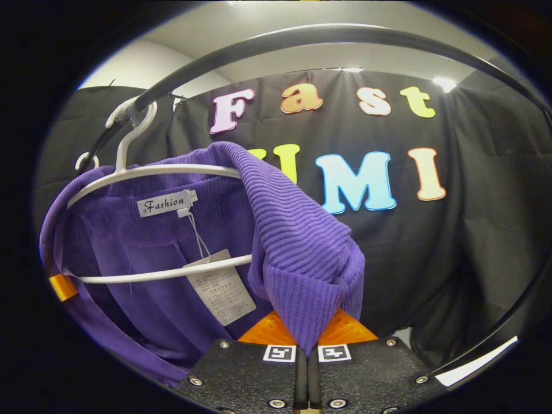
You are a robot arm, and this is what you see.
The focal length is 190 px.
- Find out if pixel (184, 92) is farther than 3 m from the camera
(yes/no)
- No
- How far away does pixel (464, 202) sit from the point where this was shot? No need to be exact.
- Around 57 cm.
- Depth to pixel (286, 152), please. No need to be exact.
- The depth is 92 cm.
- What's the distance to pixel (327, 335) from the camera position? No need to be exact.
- It's about 8 cm away.
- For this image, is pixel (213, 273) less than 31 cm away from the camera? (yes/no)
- Yes
